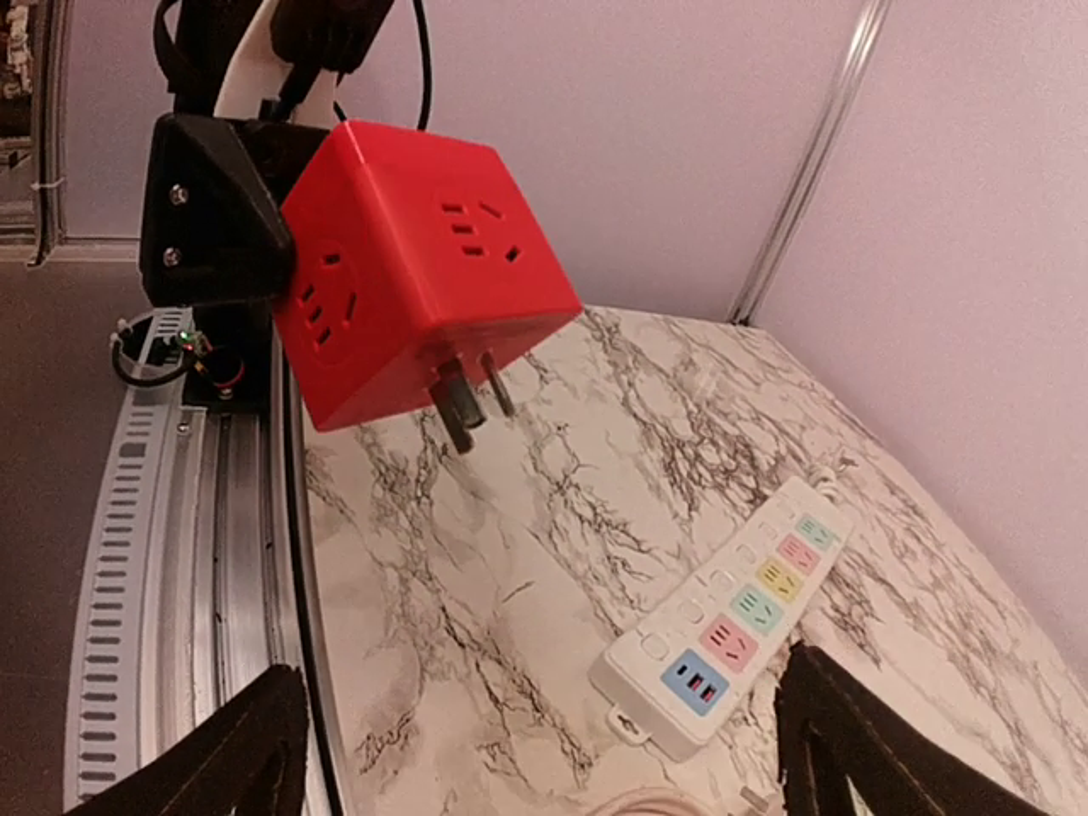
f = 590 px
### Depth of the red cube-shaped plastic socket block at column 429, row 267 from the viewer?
Approximately 12.1 centimeters.

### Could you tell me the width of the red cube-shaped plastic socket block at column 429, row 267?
7.5 centimeters wide.

